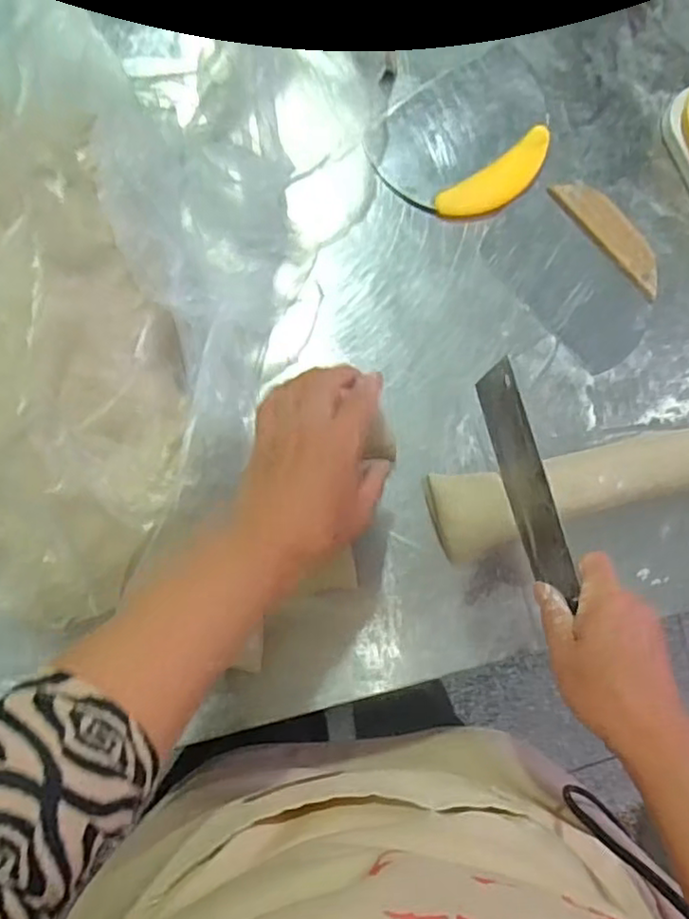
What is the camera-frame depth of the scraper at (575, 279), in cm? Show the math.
Edges: (502, 212), (632, 351)
Real span across the line of sight: about 16.4 cm
Span in the image = sqrt((632 - 502)^2 + (351 - 212)^2) = 190 px
Focal length: about 660 px
Distance = focal length * real span / span in the image = 660 * 16.4 / 190 = 57.0 cm
